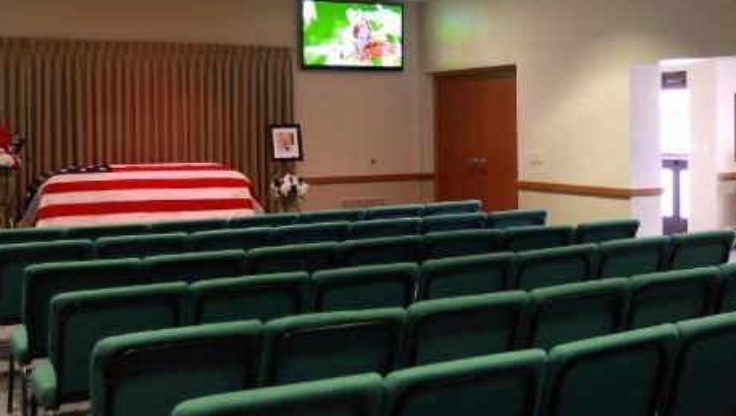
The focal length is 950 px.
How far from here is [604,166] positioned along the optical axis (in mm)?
9616

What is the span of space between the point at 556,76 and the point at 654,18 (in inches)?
59.0

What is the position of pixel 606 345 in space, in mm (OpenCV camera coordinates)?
(724, 419, 2863)

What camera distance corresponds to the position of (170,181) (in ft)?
31.2

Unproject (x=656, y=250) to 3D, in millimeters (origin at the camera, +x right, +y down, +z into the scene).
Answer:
(1705, 253, 5573)

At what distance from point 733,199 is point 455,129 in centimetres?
359

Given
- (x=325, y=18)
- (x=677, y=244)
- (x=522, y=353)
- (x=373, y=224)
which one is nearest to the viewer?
(x=522, y=353)

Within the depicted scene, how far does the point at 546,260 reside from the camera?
5.01 meters

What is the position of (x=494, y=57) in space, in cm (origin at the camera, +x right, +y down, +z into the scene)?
(148, -176, 1104)

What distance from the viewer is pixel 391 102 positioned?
1220 cm

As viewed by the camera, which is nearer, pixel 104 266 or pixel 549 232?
pixel 104 266

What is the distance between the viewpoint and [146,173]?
9554 mm

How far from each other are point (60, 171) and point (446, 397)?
7757mm

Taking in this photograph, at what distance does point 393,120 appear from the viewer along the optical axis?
12.2 m

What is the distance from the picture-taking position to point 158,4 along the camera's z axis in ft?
35.4

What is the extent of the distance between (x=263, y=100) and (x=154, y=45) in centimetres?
142

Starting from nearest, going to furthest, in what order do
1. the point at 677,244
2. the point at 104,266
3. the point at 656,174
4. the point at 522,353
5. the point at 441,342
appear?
the point at 522,353
the point at 441,342
the point at 104,266
the point at 677,244
the point at 656,174

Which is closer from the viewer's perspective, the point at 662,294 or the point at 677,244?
the point at 662,294

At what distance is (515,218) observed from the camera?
24.6 feet

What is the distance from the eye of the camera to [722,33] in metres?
8.26

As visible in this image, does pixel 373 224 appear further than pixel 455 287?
Yes

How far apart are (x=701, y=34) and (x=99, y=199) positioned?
574 cm

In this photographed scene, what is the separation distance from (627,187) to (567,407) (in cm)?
678
